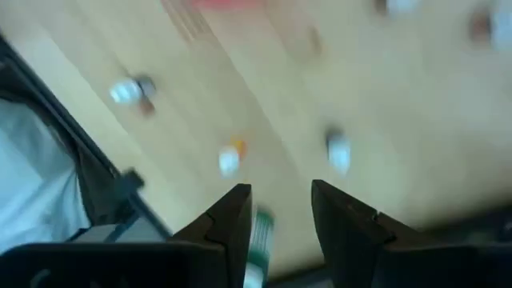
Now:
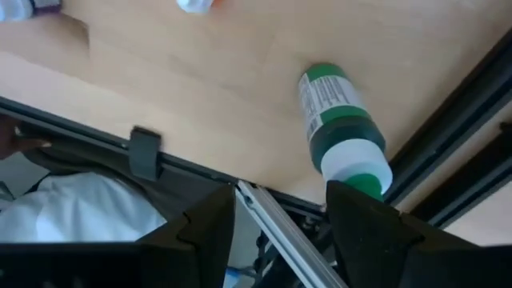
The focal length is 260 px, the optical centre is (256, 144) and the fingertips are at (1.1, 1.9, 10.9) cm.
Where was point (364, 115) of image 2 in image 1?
[267, 260]
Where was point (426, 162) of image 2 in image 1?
out of view
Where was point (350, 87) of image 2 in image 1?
[270, 235]
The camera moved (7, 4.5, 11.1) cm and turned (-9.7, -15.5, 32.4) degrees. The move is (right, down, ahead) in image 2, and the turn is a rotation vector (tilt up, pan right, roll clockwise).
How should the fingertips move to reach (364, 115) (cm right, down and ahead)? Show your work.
Match in image 1: (267, 260)
Lens distortion: small
With the camera's turn undone = (267, 260) rotated by (9.7, 15.5, -32.4) degrees = (385, 176)
Parallax in y = 176 - 115 = 61 px
Pixels from centre = 176 - 144 = 32 px
Depth = (focal length * move down - pixels from centre * move ahead) / parallax = (260 * 4.5 - 32 * 11.1) / 61 = (1170 - 355.2) / 61 = 814.8 / 61 = 13.4 cm
Right of the camera = (x - centre x) * depth / focal length = (364 - 256) * 13.4 / 260 = 5.6 cm
Down from the camera = (y - centre y) * depth / focal length = (115 - 144) * 13.4 / 260 = -1.5 cm
Offset = (right, down, depth) - fingertips = (5.6, -1.5, 13.4) - (1.1, 1.9, 10.9) = (4.5, -3.4, 2.5) cm
Between the fingers? no
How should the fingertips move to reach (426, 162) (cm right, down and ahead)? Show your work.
Match in image 1: out of view, so can't triangulate
Depth: about 21.9 cm
Right of the camera = (x - centre x) * depth / focal length = (426 - 256) * 21.9 / 260 = 14.3 cm
Down from the camera = (y - centre y) * depth / focal length = (162 - 144) * 21.9 / 260 = 1.5 cm
Offset = (right, down, depth) - fingertips = (14.3, 1.5, 21.9) - (1.1, 1.9, 10.9) = (13.2, -0.4, 11.0) cm
Between the fingers? no
